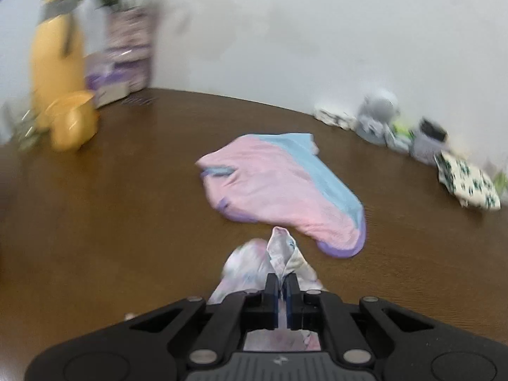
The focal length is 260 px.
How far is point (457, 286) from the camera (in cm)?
29.4
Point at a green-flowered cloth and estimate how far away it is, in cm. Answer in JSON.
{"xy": [464, 178], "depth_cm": 46.1}
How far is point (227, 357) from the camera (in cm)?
6.0
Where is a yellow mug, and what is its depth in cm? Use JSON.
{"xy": [71, 118], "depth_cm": 29.7}
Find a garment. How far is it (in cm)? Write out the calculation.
Position in the image: (266, 178)
Edge pixels: (209, 154), (363, 210)
Size in the image = √((363 − 209)² + (210 − 154)²) = 164 px
Actual size ≈ 22.9 cm
Depth = focal length × actual size ÷ size in the image = 260 × 22.9 ÷ 164 = 36.3 cm
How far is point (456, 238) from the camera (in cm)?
37.7
